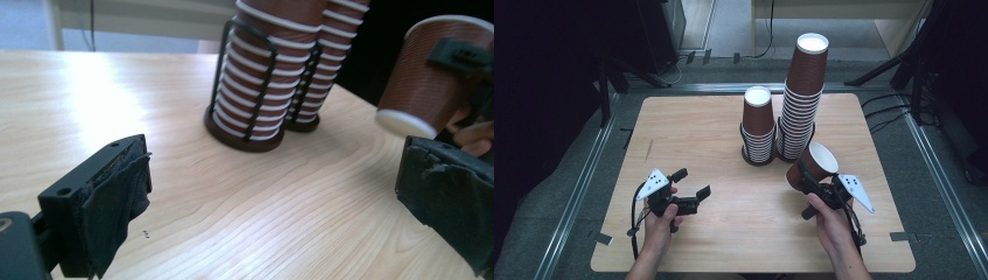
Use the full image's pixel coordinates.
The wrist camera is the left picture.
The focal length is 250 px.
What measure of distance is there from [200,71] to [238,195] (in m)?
0.29

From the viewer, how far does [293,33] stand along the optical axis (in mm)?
231

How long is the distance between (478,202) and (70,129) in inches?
11.88

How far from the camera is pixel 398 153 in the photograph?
0.41 metres

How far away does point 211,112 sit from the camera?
319mm

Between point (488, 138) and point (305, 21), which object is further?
point (488, 138)

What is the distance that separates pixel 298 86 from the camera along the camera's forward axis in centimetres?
31.4

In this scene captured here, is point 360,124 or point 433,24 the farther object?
point 360,124

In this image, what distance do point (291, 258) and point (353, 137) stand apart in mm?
269

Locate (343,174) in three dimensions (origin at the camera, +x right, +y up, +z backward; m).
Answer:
(0.120, -0.043, -0.315)

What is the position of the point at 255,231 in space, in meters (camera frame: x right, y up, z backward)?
(0.007, -0.076, -0.212)

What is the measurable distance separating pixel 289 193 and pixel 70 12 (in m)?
1.52

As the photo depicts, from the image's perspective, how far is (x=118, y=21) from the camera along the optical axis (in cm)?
140.2

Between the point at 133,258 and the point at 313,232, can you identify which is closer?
the point at 133,258

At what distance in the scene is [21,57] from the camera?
1.092ft

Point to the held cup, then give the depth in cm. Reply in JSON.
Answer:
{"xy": [426, 76], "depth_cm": 24.1}

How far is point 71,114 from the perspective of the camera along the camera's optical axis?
26.8 centimetres

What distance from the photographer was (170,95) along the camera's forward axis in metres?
0.36
